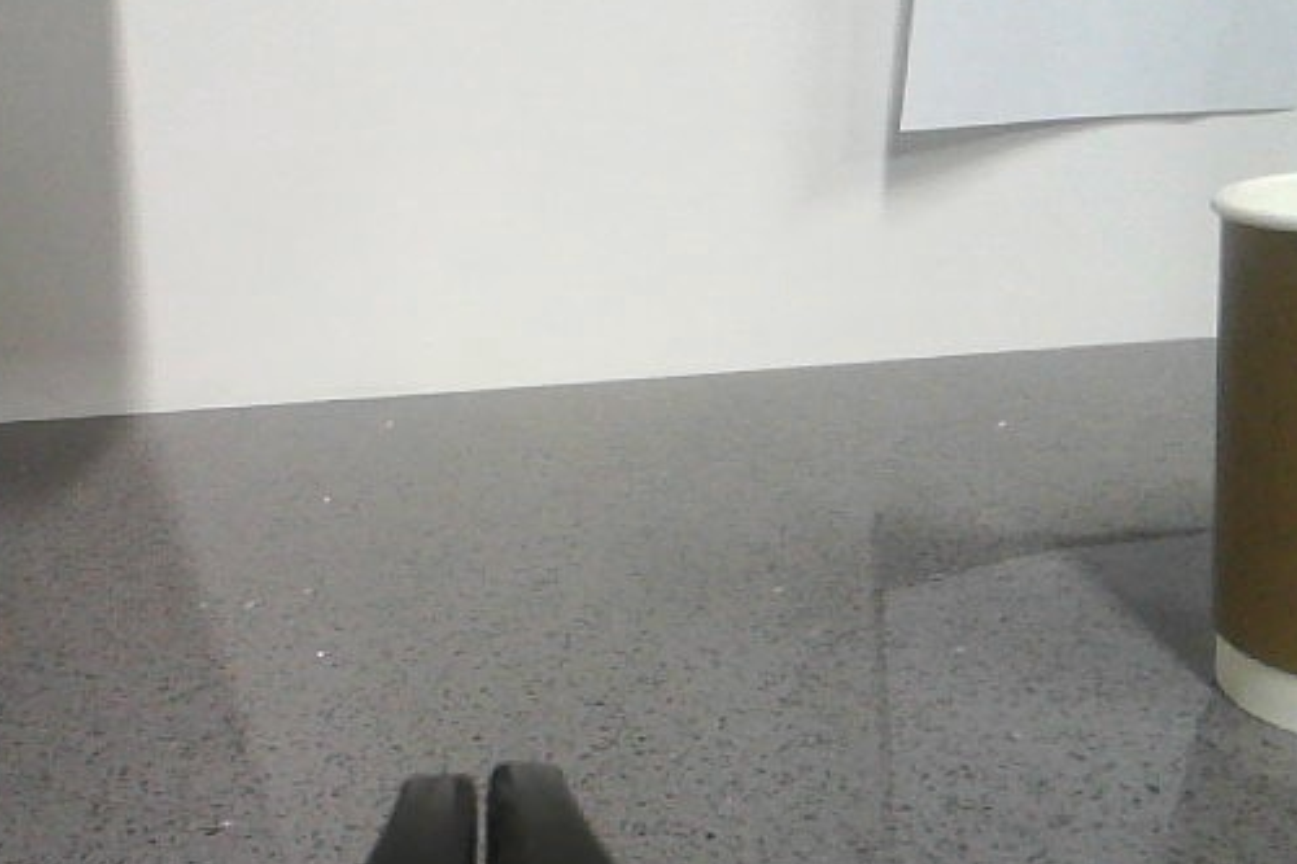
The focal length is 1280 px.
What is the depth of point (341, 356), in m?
0.687
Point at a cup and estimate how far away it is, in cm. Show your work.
Pixel: (1274, 457)
Opposite edges: (1271, 175), (1271, 725)
Span in pixels = 725 - 175 = 550 px
True span ≈ 13.9 cm
Distance from the camera = focal length * true span / span in pixels = 1280 * 13.9 / 550 = 32.3 cm
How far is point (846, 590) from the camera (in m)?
0.408
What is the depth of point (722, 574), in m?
0.425
